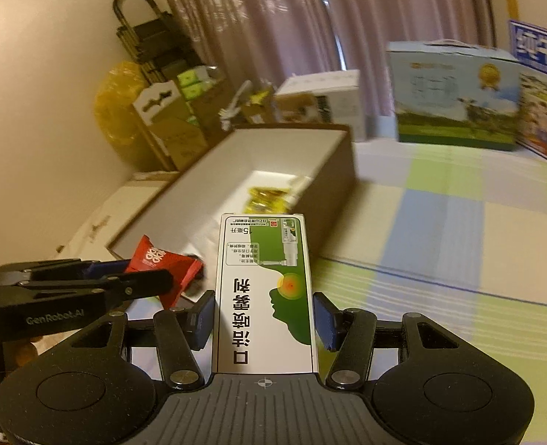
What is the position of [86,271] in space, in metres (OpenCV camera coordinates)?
(-0.140, 0.036, 0.170)

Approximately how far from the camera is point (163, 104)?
1332 mm

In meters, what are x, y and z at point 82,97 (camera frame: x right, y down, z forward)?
(-1.062, -0.713, 1.147)

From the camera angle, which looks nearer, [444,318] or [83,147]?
[444,318]

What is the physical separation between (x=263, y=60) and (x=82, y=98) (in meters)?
1.100

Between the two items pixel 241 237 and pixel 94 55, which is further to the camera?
pixel 94 55

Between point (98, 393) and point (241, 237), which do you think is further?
point (241, 237)

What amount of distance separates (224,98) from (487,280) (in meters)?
1.303

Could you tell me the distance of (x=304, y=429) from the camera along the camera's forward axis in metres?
0.041

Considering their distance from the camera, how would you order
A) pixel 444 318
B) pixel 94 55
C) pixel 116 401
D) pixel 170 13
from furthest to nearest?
pixel 170 13 > pixel 94 55 > pixel 444 318 > pixel 116 401

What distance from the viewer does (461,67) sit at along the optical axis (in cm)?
34.4

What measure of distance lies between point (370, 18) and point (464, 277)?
1329mm

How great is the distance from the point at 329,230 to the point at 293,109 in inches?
11.86

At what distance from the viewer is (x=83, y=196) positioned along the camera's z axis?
1.311 m

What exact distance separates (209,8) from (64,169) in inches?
51.39

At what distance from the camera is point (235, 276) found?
0.439ft

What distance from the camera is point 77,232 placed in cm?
130.9

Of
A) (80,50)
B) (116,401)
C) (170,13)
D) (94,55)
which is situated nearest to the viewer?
(116,401)

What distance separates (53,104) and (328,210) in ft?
5.046

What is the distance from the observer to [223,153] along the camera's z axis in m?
0.510

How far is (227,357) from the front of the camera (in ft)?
0.354

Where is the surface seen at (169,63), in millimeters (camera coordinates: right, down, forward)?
(-680, -1061, 1512)

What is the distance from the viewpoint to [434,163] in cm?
44.3
